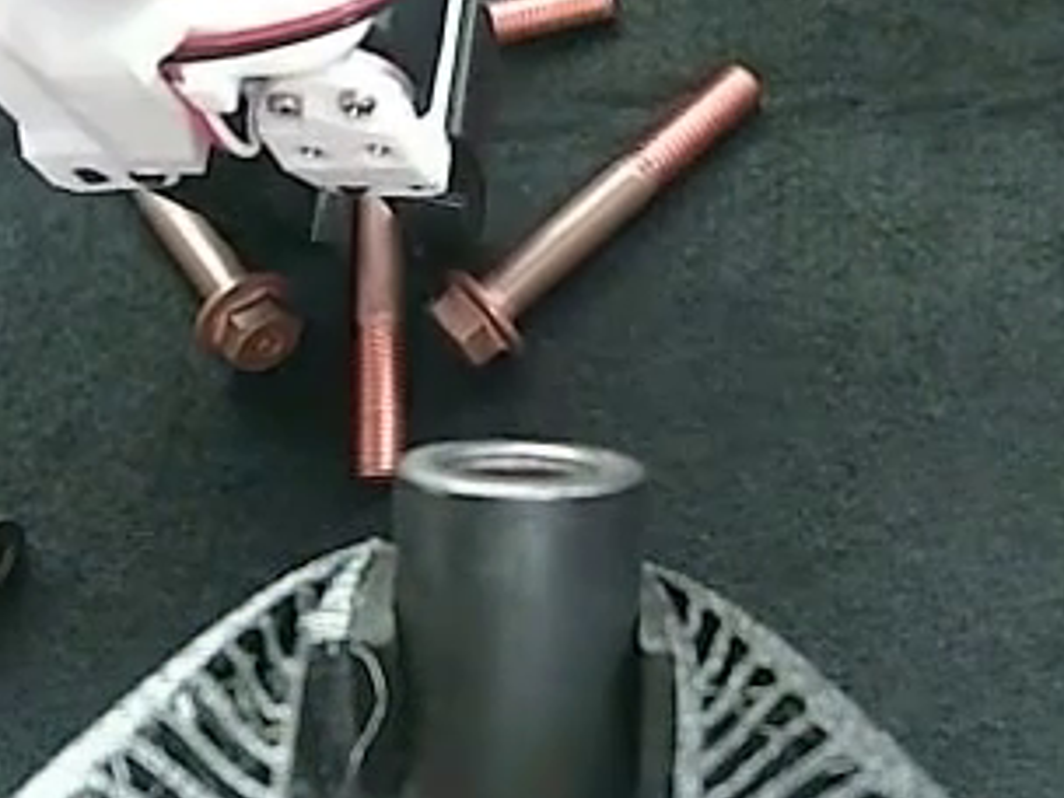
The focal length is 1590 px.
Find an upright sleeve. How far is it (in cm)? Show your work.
Location: (516, 768)
Edges: (404, 701), (638, 701)
Size in pixels = 638 - 404 = 234 px
Physical size ≈ 1.8 cm
Depth = focal length · physical size / size in pixels = 1590 · 1.8 / 234 = 12.2 cm
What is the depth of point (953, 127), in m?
0.300
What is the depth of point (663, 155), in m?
0.301
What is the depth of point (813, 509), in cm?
27.9
